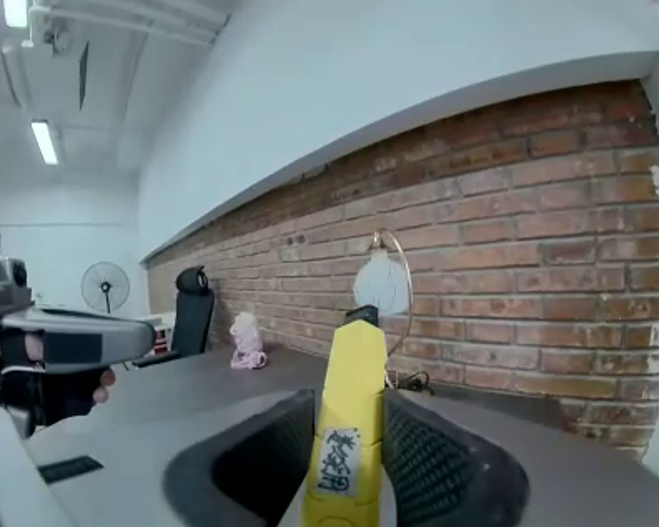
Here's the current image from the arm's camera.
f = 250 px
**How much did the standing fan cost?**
The photo can't tell me that.

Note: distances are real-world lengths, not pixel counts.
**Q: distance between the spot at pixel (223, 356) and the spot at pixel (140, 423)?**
49.7 cm

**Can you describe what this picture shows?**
A gripper with black textured fingers holds a yellow object with a white label over a grey table beside a brick wall, with a chair, a fan and another handheld device in view.

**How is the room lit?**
Bright white ceiling lights are on in the room.

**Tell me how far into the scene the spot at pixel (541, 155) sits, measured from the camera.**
40.6 cm

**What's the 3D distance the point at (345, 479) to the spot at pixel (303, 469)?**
1.9 cm

